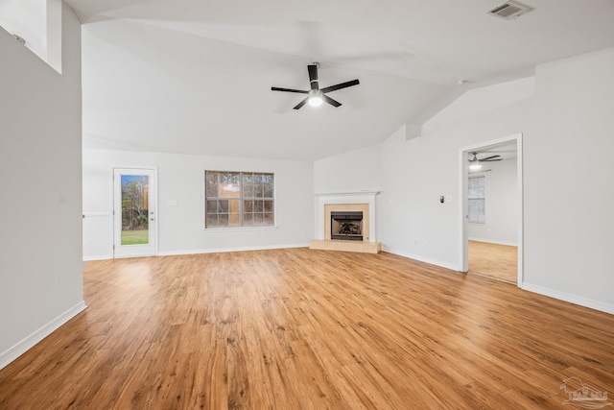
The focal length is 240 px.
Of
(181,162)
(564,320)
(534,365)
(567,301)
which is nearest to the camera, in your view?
(534,365)

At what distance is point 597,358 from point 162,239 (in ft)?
21.7

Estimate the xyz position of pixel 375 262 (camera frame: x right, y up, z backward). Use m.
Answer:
(1.34, -1.12, -4.70)

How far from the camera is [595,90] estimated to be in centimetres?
260

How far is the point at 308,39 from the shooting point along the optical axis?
105 inches

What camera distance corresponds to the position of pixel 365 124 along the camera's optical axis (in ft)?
16.7

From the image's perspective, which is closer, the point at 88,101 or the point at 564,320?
the point at 564,320

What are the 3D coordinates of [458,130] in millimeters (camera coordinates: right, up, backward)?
(2568, 1272, -4090)

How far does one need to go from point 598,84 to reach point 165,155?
7059 millimetres

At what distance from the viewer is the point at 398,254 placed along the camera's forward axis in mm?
5367

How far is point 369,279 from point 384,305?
0.95 meters

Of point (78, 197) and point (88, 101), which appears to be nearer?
point (78, 197)

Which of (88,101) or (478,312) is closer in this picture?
(478,312)

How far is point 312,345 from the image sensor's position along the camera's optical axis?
1915mm

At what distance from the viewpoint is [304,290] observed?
318 cm

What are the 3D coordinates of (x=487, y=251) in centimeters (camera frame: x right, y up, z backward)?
(439, -112, -584)

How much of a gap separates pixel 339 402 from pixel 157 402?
1011mm

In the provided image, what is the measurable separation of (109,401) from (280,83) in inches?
149

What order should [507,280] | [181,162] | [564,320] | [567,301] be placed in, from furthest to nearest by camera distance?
1. [181,162]
2. [507,280]
3. [567,301]
4. [564,320]

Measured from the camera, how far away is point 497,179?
282 inches

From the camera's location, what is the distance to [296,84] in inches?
144

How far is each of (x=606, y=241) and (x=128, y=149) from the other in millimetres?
7720

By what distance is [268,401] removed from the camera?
4.43 ft
